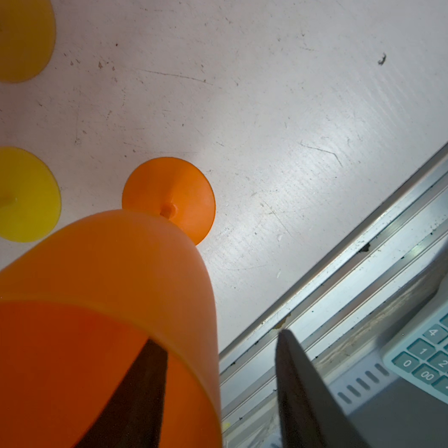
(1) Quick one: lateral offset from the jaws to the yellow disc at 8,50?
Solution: I need to move sideways to line up with the yellow disc at 8,50, and the move is 14.4 cm left.
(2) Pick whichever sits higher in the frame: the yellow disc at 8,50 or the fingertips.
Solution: In the frame, the yellow disc at 8,50 appears higher than the fingertips.
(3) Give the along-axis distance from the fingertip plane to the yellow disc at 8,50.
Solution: Looking down the gripper's axis, the fingertips are behind the yellow disc at 8,50 by 16.1 cm.
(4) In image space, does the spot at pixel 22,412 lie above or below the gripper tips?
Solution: The spot at pixel 22,412 appears below the gripper tips in the image.
